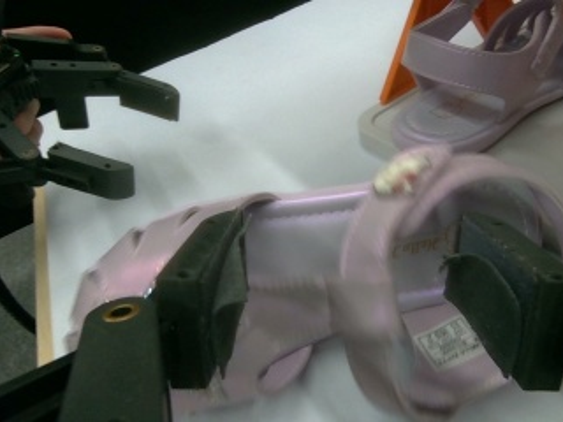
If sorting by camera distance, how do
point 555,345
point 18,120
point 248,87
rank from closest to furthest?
point 555,345 → point 18,120 → point 248,87

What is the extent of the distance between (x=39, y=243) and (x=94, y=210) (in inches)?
1.59

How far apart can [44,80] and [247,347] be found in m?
0.209

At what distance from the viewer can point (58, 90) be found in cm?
24.9

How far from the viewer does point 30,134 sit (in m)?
0.263

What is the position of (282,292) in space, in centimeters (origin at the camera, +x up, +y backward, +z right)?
(-3.1, -14.3, 0.1)

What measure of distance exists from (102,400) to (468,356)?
3.96 inches

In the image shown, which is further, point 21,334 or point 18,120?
point 21,334

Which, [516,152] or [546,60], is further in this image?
[516,152]

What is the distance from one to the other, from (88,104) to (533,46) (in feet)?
1.469

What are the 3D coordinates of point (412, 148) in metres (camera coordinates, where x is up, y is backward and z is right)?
(0.033, -0.196, 0.069)

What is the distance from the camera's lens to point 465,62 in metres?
0.161

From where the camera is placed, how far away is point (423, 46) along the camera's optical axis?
173 mm

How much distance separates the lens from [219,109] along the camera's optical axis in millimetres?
354

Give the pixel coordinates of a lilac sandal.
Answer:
[321, 291]

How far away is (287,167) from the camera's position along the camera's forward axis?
256 mm

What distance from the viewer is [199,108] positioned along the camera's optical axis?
36.8cm

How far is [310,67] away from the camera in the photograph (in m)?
0.368
